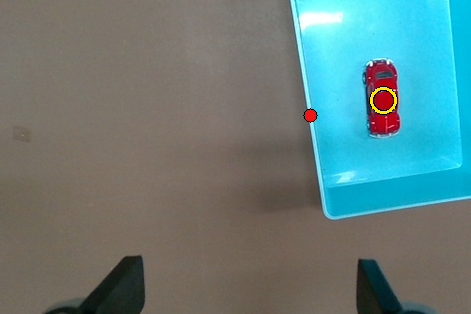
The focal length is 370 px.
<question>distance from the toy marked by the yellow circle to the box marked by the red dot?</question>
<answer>0.119 meters</answer>
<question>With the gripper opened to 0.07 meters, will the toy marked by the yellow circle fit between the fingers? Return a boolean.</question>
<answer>true</answer>
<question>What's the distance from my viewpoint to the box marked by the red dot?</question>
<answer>0.468 meters</answer>
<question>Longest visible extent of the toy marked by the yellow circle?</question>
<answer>0.109 meters</answer>
